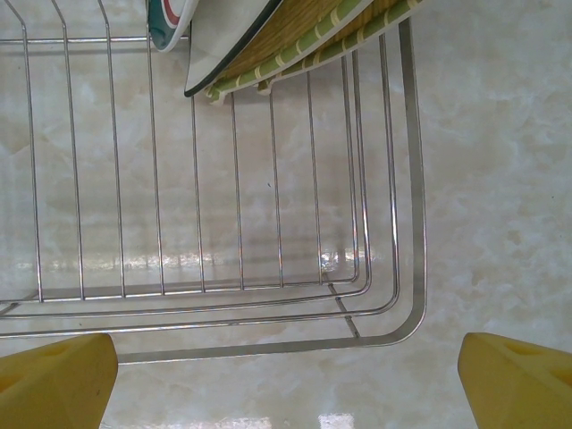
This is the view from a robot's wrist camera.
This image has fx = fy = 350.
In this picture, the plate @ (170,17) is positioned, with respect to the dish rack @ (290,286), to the left.
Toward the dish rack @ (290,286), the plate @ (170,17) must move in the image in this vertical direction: down.
